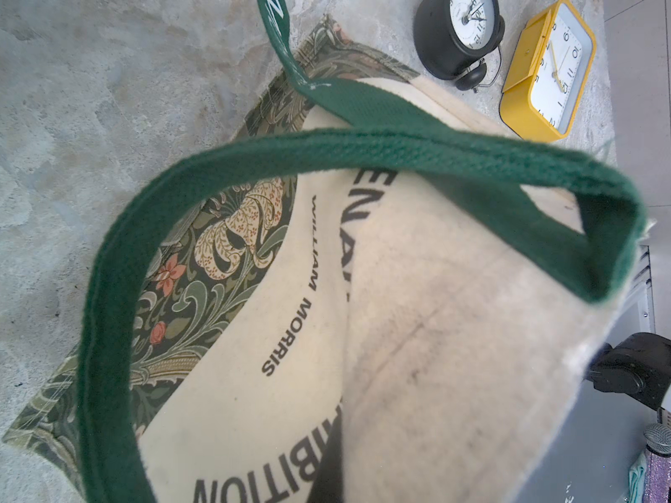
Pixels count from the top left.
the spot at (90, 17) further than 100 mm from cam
Yes.
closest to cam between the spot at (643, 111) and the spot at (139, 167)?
Looks like the spot at (139, 167).
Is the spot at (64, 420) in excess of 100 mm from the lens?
Yes.
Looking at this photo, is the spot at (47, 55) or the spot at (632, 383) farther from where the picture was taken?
The spot at (632, 383) is more distant.
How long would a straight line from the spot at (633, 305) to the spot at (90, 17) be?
I get 955 mm.
